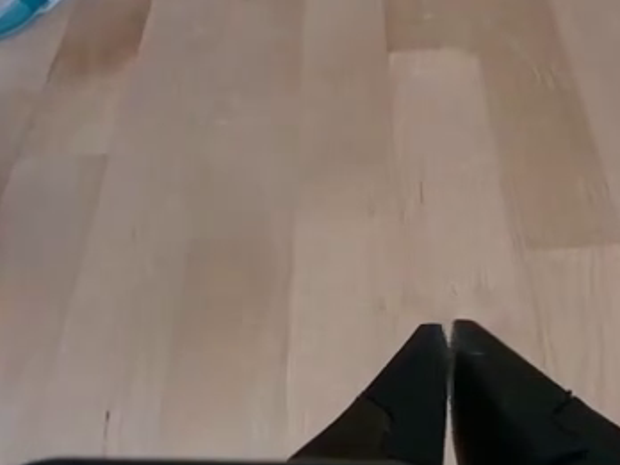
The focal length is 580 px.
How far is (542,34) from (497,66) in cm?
3.7

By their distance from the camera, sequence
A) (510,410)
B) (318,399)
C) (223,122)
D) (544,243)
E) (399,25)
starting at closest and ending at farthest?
(510,410) < (318,399) < (544,243) < (223,122) < (399,25)

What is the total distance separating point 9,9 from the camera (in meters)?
0.361

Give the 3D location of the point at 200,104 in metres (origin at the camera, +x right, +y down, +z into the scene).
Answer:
(-0.055, -0.066, 0.312)

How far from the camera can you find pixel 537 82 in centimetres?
28.6

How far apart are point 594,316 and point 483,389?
0.539ft

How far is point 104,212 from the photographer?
0.917 feet

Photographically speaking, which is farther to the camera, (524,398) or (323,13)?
(323,13)

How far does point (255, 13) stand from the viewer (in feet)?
1.145

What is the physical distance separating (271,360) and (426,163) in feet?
0.379

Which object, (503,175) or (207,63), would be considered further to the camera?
(207,63)

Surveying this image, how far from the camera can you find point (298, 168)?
0.278 metres

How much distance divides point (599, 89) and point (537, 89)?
3.1 centimetres

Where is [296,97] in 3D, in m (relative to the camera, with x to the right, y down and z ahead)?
(-0.006, -0.070, 0.305)

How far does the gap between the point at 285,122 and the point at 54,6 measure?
0.599 ft

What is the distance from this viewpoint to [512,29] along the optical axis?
0.311 metres

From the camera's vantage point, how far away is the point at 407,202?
25.6cm

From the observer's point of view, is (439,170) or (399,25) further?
(399,25)

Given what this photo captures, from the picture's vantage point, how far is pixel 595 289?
8.58 inches

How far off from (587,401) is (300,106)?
0.638 ft

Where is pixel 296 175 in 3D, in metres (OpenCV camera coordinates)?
(-0.005, -0.026, 0.275)

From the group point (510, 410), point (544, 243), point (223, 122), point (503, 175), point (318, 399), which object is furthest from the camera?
point (223, 122)

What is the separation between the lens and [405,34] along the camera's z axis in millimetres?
320
